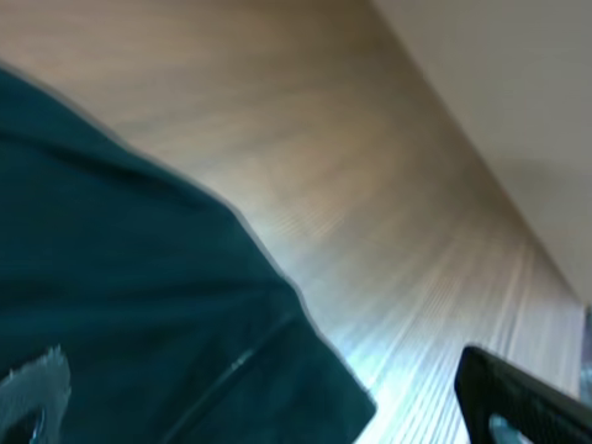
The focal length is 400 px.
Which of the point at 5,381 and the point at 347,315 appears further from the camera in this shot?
the point at 347,315

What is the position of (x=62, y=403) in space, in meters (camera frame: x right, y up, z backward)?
(-0.054, -0.042, -0.088)

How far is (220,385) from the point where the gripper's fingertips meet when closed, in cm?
18.0

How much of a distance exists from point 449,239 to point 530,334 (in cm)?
18.0

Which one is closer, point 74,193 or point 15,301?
point 15,301

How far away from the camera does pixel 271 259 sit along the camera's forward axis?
12.79 inches

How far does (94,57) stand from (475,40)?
57.6cm

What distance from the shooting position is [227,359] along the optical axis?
0.264 m

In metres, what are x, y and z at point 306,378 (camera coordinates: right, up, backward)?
(0.007, -0.116, -0.297)

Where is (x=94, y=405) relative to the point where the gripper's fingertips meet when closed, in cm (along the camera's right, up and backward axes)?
(-9.8, -6.3, -10.8)

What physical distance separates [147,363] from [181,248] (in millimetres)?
77

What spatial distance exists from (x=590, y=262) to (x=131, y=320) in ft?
2.470

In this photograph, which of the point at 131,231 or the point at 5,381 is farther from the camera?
the point at 131,231

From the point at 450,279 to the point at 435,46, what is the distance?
404 millimetres

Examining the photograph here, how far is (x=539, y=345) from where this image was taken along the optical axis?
22.16 inches

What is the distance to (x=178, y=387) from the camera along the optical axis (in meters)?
0.238

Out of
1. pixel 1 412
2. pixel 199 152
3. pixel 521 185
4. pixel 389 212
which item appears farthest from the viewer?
pixel 521 185

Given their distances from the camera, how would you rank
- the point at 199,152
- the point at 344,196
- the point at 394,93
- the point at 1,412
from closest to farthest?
the point at 1,412 < the point at 199,152 < the point at 344,196 < the point at 394,93

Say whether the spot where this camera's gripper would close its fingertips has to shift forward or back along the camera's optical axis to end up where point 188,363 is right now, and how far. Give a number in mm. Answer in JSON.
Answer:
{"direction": "forward", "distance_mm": 151}

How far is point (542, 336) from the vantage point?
57.7 centimetres

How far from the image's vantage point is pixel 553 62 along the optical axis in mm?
606

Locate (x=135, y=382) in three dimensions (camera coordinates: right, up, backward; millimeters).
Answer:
(-92, -92, -222)

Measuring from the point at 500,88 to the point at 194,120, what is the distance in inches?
21.03

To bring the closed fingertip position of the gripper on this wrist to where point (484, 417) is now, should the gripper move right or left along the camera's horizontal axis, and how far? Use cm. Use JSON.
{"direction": "right", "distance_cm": 4.8}

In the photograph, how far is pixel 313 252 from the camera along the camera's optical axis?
35.9 cm

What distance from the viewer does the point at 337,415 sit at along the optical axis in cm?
30.2

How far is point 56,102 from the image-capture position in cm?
25.1
